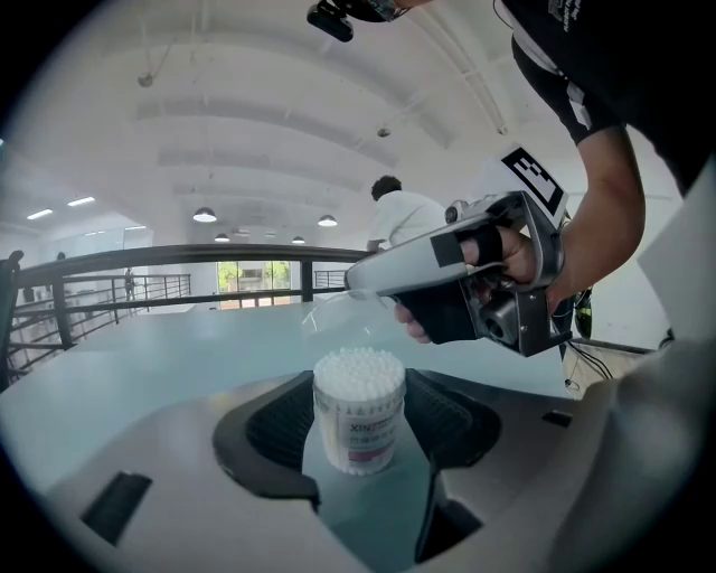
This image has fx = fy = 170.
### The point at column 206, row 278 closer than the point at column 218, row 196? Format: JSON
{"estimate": false}

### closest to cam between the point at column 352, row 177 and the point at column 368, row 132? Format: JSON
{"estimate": "point at column 368, row 132"}

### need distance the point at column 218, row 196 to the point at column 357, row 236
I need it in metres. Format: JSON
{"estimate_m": 4.43}

